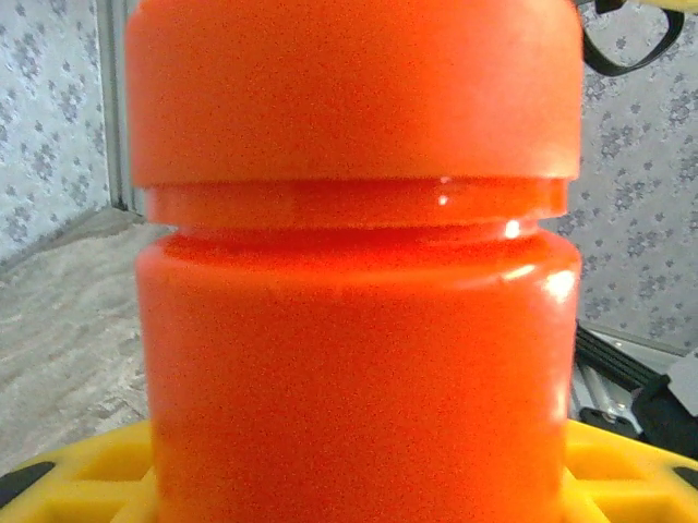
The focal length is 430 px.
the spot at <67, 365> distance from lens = 430 mm
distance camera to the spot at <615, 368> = 613 mm
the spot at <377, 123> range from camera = 42 mm
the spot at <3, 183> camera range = 501 mm
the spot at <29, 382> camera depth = 405 mm
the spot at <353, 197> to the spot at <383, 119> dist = 8 mm
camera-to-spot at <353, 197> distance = 45 mm
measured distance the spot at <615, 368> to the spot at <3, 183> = 838 mm
